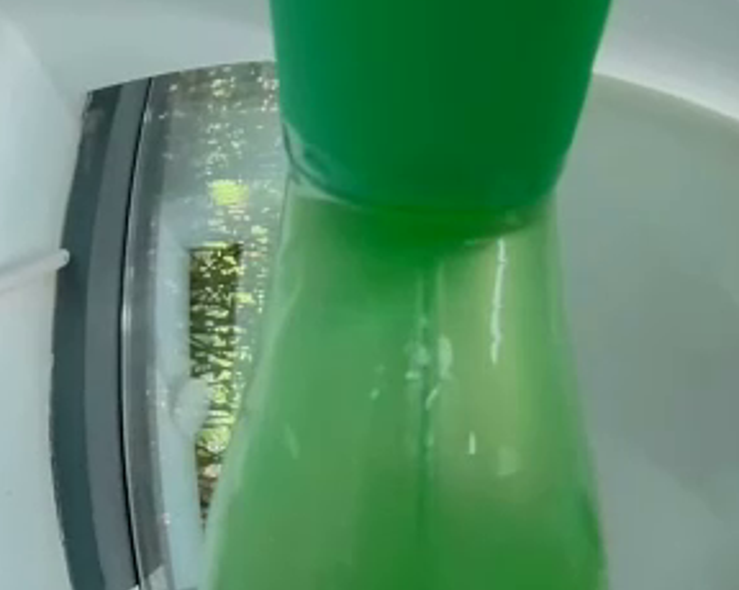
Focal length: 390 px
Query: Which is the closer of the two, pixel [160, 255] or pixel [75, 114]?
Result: pixel [75, 114]
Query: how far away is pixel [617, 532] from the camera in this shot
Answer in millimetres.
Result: 244 millimeters
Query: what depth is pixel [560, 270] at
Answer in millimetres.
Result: 327 millimeters
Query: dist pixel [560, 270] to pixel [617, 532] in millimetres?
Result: 234 millimeters
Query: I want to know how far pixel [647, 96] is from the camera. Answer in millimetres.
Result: 422 millimeters
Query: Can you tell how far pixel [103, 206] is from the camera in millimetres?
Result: 375 millimeters
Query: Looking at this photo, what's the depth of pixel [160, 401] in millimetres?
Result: 373 millimeters
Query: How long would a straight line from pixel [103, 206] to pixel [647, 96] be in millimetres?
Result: 643 millimeters
